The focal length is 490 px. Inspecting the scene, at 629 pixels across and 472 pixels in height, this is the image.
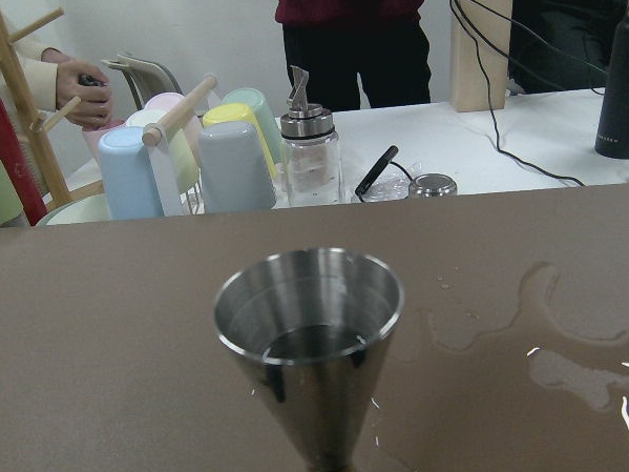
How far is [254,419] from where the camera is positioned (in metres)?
0.23

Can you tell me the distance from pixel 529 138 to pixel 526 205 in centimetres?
48.5

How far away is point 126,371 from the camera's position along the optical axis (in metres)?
0.27

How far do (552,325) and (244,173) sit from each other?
303mm

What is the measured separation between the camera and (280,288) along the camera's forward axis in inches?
5.56

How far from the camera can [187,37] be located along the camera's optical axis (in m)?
2.13

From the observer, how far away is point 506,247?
342 mm

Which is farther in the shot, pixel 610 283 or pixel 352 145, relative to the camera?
pixel 352 145

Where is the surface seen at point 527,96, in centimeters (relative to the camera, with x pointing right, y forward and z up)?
(45.0, 102.9, 29.5)

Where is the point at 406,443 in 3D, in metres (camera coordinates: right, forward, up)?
(0.041, 0.214, -0.092)

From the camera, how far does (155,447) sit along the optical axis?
22.7 centimetres

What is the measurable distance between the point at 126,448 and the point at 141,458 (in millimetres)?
11

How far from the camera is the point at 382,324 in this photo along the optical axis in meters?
0.13

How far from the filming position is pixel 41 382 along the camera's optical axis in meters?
0.27

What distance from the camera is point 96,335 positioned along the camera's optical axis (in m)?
0.30

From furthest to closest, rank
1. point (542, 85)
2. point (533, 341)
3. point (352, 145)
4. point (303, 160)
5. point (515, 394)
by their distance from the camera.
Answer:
point (542, 85), point (352, 145), point (303, 160), point (533, 341), point (515, 394)

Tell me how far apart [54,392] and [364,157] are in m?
0.64

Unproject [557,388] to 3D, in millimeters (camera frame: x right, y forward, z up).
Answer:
(116, 231, -73)

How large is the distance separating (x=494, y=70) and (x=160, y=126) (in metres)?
0.72

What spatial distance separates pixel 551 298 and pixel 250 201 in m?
0.29

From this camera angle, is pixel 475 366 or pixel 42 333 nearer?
pixel 475 366

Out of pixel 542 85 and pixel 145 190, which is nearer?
pixel 145 190

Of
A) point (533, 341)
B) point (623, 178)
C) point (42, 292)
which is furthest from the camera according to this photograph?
point (623, 178)
